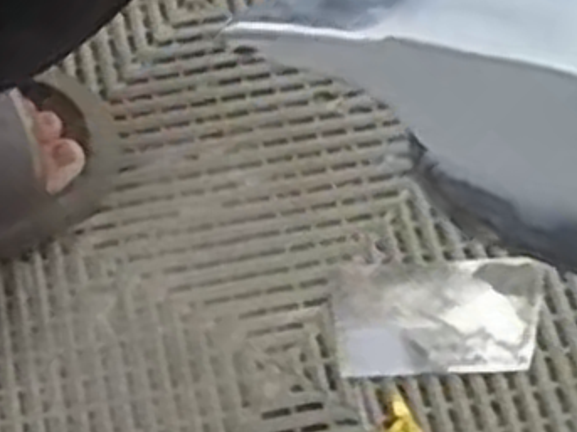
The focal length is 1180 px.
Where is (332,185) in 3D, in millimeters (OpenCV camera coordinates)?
(27, -19, 738)

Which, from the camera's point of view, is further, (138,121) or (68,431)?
(138,121)

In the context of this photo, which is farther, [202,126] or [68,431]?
[202,126]

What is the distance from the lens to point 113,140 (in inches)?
29.23

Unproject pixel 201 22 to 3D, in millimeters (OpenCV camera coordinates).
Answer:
(-58, -128, 784)

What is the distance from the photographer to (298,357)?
688 millimetres

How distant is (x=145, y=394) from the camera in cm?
67.9

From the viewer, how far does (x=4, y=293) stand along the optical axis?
69.6 centimetres

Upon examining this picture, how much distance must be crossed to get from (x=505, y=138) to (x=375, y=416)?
1.706 ft

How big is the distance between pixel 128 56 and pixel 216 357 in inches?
8.46

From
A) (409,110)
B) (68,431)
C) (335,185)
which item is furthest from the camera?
(335,185)

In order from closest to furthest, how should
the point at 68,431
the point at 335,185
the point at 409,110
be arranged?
the point at 409,110 → the point at 68,431 → the point at 335,185

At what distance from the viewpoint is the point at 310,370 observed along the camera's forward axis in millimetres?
685

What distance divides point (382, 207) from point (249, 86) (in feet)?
0.39

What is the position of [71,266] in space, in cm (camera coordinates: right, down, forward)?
(-13.2, 3.0, 70.9)

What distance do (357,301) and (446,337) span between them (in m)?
0.06

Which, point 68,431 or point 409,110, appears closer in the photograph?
point 409,110

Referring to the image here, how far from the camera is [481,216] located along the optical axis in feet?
0.61

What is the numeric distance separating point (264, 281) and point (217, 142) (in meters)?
0.10

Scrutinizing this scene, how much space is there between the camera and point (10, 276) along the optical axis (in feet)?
2.30

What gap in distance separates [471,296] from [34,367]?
0.26 meters

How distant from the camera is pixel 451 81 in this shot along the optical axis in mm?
165

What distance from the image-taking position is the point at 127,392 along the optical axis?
0.68 meters
